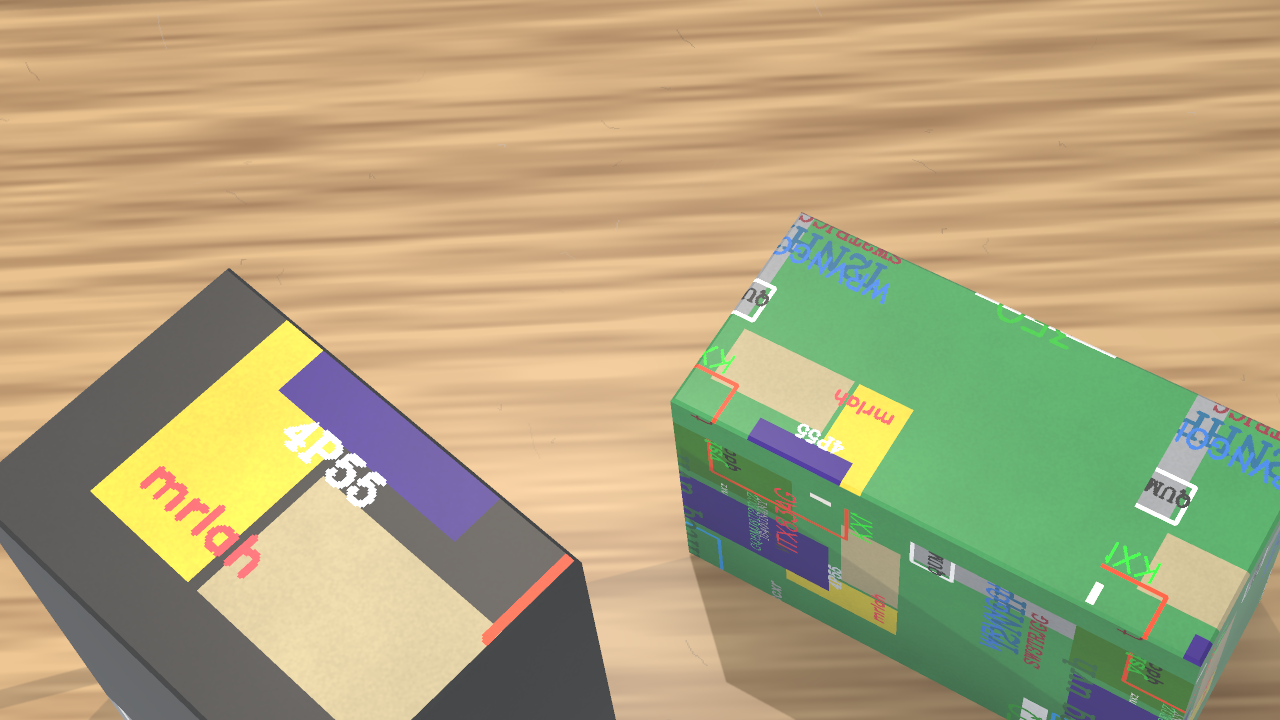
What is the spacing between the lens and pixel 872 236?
598 mm

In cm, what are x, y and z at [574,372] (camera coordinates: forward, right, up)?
(58.3, -1.7, -0.3)

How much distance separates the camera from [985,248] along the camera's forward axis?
0.593 meters

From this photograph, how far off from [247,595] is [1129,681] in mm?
195

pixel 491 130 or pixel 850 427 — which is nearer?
pixel 850 427

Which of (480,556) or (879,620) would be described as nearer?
(480,556)

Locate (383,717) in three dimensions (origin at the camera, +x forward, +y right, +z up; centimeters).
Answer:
(36.2, -4.1, -5.7)

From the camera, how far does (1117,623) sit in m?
0.455

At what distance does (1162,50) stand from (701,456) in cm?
20.6

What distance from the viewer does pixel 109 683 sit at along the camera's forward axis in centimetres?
44.3

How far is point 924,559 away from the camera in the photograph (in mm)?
481

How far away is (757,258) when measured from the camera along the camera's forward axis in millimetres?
597

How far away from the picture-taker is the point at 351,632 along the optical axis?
1.216ft

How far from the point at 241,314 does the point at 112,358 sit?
0.665ft

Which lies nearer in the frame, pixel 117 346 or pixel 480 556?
pixel 480 556

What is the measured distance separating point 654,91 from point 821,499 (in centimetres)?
17.9

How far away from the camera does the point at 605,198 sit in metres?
0.610

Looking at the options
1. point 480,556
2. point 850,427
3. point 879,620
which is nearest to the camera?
point 480,556

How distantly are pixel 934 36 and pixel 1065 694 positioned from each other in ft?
0.697

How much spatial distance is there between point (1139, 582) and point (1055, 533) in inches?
0.77

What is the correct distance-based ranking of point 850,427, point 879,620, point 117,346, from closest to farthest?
1. point 850,427
2. point 879,620
3. point 117,346

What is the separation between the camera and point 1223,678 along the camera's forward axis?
52.6 centimetres

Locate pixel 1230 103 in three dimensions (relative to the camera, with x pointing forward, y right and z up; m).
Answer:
(0.611, 0.159, 0.069)
